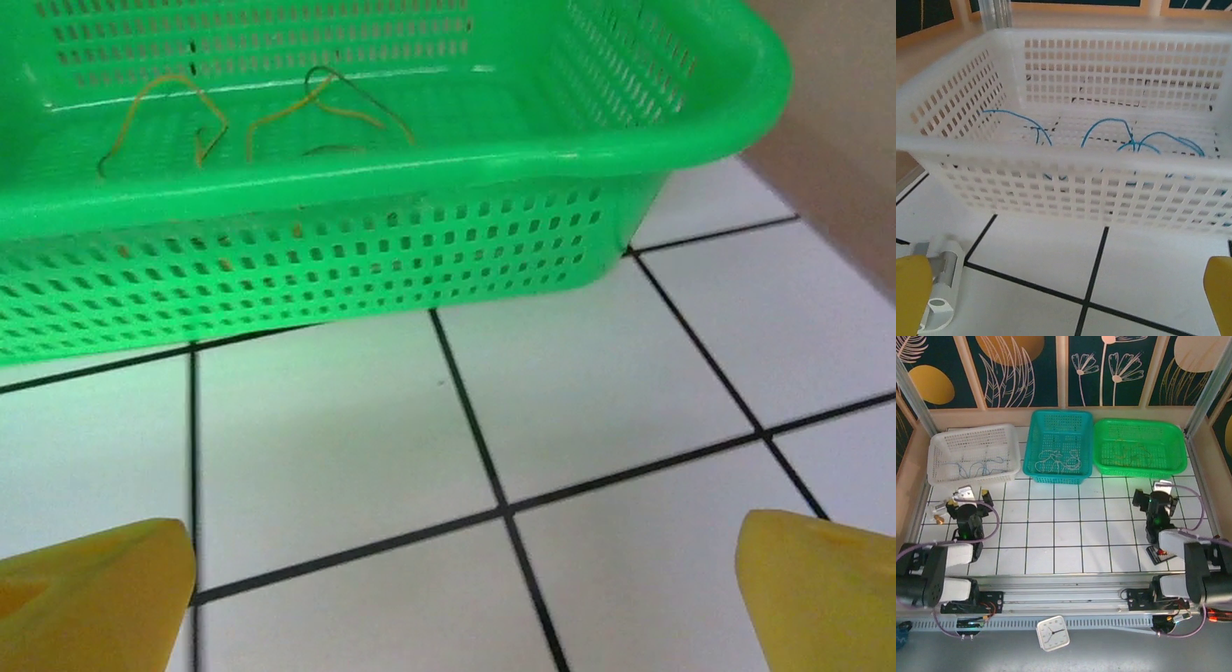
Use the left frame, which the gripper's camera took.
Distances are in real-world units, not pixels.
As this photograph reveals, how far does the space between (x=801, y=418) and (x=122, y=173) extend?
13.31 inches

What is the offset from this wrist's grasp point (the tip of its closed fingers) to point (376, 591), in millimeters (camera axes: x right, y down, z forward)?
(-24, 41, 74)

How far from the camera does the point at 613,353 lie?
22.2cm

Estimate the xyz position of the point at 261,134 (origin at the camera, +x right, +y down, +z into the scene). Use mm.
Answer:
(-105, -117, 310)

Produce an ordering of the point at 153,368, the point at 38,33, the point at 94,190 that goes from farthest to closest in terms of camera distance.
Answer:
the point at 38,33
the point at 153,368
the point at 94,190

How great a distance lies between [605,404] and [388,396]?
8.2 cm

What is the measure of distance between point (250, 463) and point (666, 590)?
142 mm

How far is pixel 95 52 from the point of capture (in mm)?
313

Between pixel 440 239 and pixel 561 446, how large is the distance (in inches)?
3.32

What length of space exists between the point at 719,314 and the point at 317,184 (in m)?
0.181

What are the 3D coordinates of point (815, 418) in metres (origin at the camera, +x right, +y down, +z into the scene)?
(0.137, 0.028, 0.204)

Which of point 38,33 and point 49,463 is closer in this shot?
point 49,463

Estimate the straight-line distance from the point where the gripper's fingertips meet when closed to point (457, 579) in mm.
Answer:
85

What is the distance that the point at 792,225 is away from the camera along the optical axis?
27.2 centimetres

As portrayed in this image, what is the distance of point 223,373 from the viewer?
21.7 cm

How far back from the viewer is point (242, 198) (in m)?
0.135

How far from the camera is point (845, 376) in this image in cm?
21.5

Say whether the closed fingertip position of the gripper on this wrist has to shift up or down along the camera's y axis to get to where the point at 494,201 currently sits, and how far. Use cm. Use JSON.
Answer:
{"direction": "up", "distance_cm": 7.7}

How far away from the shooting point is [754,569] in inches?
3.42

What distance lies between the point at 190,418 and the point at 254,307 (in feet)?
0.157

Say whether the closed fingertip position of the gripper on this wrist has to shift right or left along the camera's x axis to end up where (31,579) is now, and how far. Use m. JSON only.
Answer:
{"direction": "left", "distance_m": 0.056}

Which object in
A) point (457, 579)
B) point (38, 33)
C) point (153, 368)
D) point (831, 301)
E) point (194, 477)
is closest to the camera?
point (457, 579)

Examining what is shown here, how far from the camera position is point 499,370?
0.218 metres

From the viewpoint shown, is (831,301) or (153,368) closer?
(153,368)

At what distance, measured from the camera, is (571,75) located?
0.289 m

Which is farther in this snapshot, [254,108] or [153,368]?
[254,108]

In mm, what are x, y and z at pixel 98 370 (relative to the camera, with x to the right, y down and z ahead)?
(-139, 11, 218)
